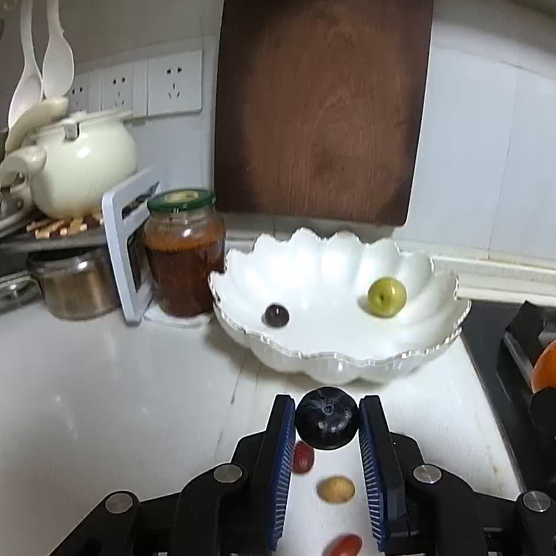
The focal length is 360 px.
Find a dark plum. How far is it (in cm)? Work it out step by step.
Location: (328, 418)
Opposite edges: (327, 386), (327, 450)
Apparent size = 450 − 386 = 64 px
Real size ≈ 2.2 cm
Distance = focal length × real size / apparent size = 360 × 2.2 / 64 = 12.4 cm
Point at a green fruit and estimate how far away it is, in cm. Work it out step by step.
Location: (387, 296)
Opposite edges: (374, 316), (398, 280)
Apparent size = √((398 − 374)² + (316 − 280)²) = 43 px
Real size ≈ 5.2 cm
Distance = focal length × real size / apparent size = 360 × 5.2 / 43 = 43.5 cm
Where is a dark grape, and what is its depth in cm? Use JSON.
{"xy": [276, 316], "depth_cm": 40.5}
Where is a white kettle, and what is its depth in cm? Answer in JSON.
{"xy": [86, 160], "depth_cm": 33.1}
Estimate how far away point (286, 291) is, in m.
0.474
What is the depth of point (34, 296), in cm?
45.5
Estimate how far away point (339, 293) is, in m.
0.492
